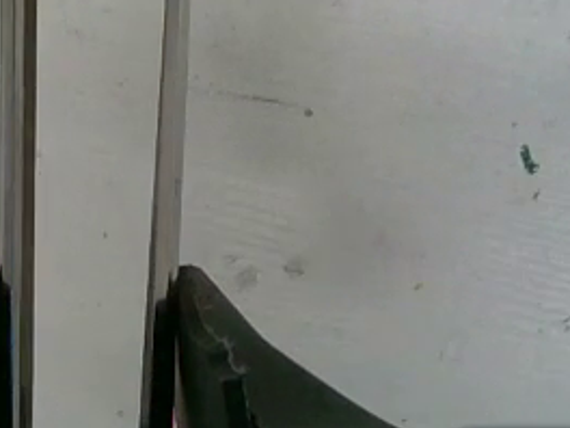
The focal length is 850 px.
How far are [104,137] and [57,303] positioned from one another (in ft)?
0.201

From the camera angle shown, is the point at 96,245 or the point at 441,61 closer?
the point at 441,61

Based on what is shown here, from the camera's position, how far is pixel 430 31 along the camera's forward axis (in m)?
0.245

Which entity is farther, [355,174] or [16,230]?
[16,230]

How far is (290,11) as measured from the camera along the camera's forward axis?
0.249 m

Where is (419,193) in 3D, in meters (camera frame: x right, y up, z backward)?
(0.038, 0.006, -0.257)

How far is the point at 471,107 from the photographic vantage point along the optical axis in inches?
9.79

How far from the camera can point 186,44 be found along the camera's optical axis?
0.836ft

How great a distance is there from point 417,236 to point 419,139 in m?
0.029

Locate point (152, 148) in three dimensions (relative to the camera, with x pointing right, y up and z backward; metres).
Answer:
(-0.042, 0.021, -0.265)

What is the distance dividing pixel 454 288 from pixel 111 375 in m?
0.116

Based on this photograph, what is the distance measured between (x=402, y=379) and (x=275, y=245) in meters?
0.056

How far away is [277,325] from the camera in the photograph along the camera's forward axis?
27.3 centimetres

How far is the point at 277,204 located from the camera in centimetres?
26.3

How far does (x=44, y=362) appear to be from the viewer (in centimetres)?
28.9

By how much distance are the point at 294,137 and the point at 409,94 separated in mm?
35

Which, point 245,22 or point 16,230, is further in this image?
point 16,230

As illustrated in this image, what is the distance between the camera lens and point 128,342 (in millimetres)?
282

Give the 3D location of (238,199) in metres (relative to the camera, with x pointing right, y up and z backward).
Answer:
(-0.015, 0.004, -0.265)

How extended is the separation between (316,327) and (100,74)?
104mm

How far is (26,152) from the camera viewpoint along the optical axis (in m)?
0.272
